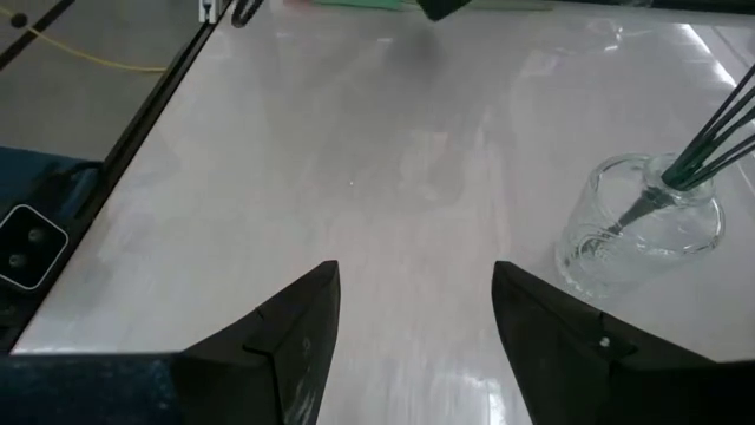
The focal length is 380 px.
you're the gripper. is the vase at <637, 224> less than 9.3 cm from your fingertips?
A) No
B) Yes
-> A
